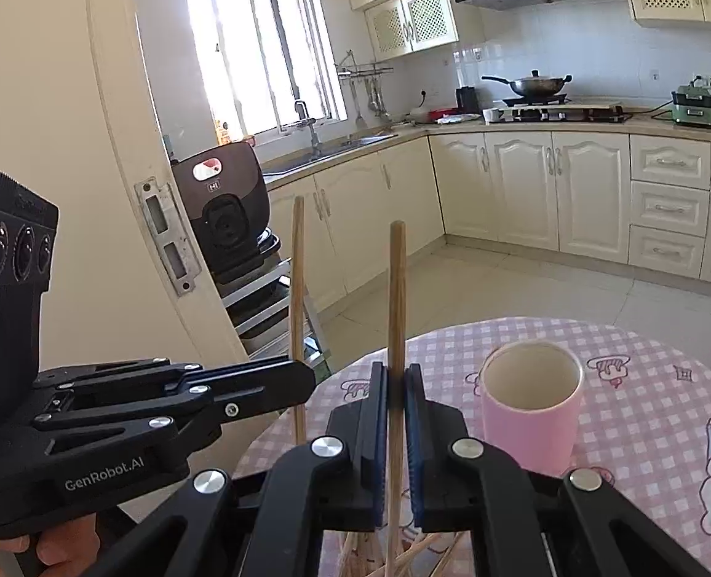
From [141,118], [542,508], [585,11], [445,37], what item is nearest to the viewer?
[542,508]

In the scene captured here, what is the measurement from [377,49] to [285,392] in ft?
9.231

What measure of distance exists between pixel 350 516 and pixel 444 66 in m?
2.830

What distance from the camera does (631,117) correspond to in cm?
136.7

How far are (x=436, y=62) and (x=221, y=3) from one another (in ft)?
5.087

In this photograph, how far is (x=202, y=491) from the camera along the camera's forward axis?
64 mm

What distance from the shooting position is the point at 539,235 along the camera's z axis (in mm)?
1878

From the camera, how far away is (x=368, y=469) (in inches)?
2.92

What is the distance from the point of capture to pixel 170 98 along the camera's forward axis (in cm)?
165.4

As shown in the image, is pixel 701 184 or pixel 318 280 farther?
pixel 318 280

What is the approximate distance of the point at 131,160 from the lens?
13.62 inches

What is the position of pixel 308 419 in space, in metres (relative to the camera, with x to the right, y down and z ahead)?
(-0.056, 0.151, 0.420)

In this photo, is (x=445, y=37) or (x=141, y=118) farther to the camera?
(x=445, y=37)

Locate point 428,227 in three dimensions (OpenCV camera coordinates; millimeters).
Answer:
(443, -373, 2280)

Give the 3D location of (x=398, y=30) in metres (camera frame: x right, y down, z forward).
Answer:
(0.248, -1.748, 2.135)

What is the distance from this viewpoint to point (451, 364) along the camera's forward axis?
438mm

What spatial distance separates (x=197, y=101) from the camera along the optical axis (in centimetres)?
175.2

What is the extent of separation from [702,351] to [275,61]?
273.0 cm

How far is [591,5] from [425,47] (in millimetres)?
1104

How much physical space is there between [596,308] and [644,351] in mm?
1313

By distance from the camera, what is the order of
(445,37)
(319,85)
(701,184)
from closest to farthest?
(701,184), (445,37), (319,85)

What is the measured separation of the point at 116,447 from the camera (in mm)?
80

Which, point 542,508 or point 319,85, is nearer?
point 542,508
